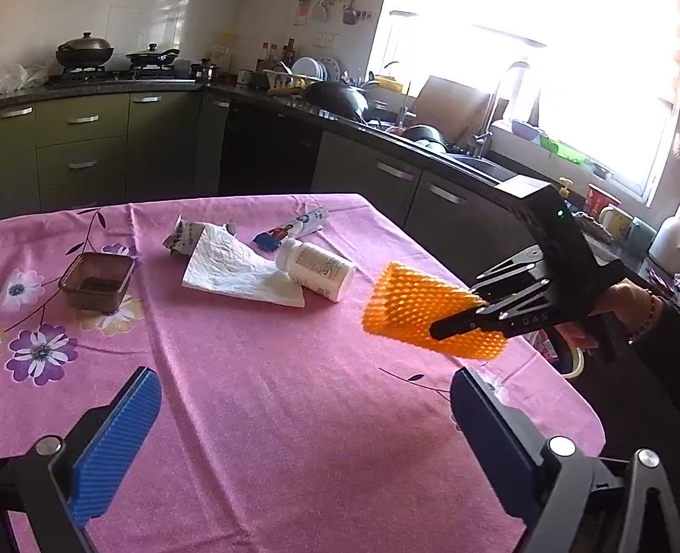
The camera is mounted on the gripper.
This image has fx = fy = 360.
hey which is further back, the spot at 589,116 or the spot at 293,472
The spot at 589,116 is deeper.
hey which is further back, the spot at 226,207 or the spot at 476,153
The spot at 476,153 is deeper.
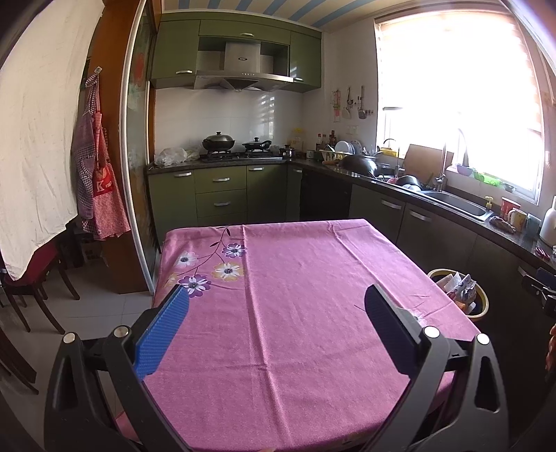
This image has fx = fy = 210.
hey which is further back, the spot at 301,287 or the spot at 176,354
The spot at 301,287 is deeper.
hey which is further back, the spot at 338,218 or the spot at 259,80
The spot at 259,80 is deeper.
